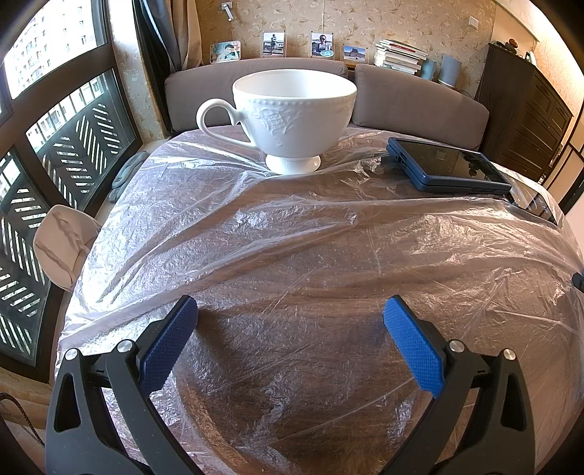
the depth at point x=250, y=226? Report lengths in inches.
Approx. 5.4 inches.
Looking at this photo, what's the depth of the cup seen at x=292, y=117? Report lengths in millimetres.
Approx. 110 millimetres.
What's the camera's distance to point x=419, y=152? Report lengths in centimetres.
Approx. 16.9 centimetres.
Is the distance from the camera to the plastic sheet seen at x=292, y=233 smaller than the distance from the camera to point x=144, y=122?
Yes.
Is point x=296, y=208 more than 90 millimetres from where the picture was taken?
Yes.
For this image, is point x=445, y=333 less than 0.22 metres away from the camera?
Yes.
